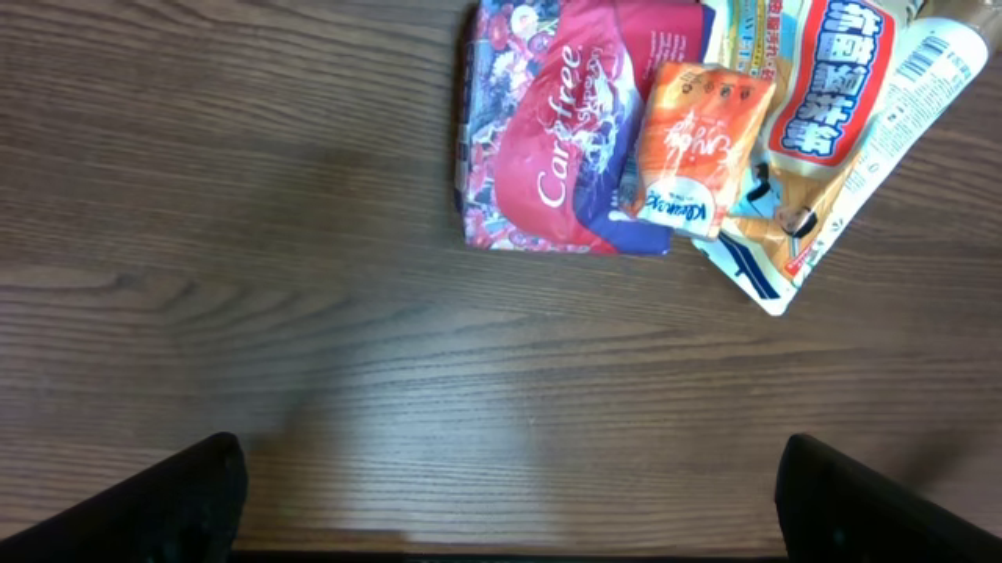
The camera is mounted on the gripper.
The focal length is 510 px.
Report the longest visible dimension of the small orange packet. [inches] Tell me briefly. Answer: I'd guess 2.9 in.
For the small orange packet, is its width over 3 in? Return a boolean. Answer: false
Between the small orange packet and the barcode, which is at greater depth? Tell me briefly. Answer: I think the barcode.
